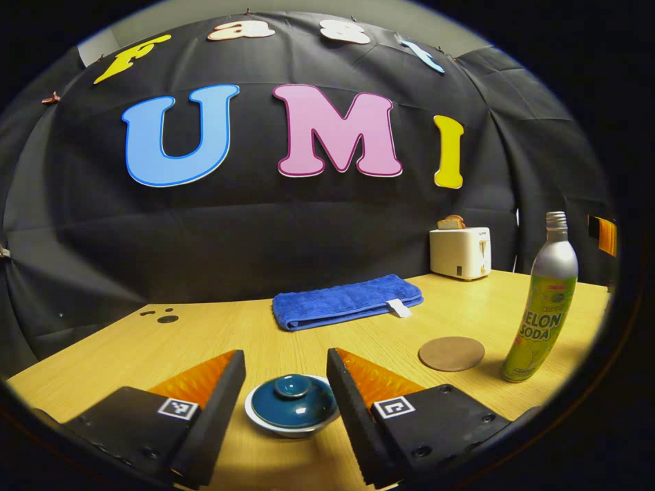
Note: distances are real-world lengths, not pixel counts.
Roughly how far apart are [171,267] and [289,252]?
1.123ft

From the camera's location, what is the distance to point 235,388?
3.67 inches

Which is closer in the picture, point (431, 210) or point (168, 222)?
point (168, 222)

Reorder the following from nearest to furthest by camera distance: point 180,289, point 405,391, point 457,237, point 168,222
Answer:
1. point 405,391
2. point 168,222
3. point 180,289
4. point 457,237

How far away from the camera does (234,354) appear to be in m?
0.120

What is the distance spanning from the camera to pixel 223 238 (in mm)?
537

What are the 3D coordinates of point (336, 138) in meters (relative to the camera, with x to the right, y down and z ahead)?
(0.038, -0.343, 0.567)

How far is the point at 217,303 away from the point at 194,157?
46.5 cm

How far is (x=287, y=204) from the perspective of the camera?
22.35 inches

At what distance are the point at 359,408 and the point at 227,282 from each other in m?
0.576

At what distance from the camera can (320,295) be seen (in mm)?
520

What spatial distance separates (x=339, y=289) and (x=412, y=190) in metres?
0.425

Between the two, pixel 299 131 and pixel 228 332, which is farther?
pixel 299 131

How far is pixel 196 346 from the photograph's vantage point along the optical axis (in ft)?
0.958

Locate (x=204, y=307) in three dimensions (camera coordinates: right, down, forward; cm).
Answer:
(-32.8, 19.2, 51.6)

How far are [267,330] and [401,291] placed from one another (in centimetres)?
30.3

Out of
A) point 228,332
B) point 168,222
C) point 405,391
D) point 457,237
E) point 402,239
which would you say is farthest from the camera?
point 402,239

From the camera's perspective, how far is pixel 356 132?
22.78 inches

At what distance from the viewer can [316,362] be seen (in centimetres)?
26.1

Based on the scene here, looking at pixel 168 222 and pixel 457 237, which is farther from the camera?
pixel 457 237

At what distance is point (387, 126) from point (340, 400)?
2.485 ft

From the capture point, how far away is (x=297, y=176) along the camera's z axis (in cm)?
55.9

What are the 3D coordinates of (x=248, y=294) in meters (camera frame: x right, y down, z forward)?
(-0.220, 0.158, 0.588)
